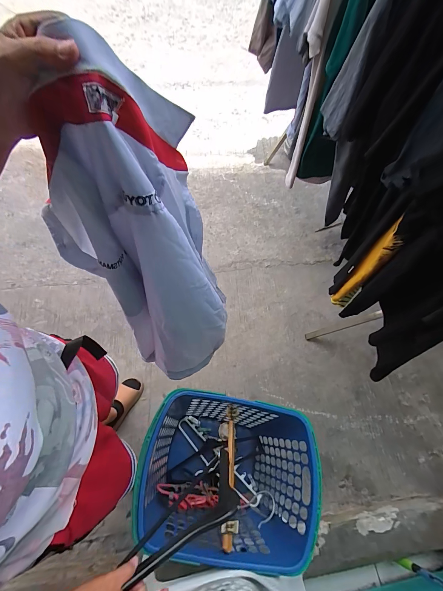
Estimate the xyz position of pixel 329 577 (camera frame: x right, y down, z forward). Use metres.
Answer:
(0.380, 0.996, 0.955)

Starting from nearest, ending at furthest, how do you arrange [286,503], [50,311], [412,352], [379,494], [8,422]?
[8,422], [412,352], [286,503], [379,494], [50,311]

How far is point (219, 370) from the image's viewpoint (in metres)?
1.196

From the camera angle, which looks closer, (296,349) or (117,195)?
(117,195)

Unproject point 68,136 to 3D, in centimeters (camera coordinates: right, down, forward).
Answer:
(-15.0, -15.5, 26.4)

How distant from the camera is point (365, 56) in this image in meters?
0.591

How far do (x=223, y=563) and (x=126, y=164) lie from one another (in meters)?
0.826

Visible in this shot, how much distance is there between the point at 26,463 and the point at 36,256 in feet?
4.525

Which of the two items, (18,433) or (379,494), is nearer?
(18,433)

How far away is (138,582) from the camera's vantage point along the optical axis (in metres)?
0.393

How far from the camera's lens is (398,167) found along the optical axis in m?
0.563

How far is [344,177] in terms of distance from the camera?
0.871 m

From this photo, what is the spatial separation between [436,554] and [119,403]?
1.256 meters

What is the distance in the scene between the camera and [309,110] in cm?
91.8

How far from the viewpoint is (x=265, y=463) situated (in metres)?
0.976

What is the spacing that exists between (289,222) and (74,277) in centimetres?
118.9

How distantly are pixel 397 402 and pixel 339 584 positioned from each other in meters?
0.674

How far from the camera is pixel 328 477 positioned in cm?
103.1

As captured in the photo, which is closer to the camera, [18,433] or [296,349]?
[18,433]

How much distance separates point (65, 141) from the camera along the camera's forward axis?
268mm

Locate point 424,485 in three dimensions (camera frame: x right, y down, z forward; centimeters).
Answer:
(76.8, 71.9, 102.3)

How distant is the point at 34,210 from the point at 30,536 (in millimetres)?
1515

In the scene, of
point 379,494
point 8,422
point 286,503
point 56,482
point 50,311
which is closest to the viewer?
point 8,422
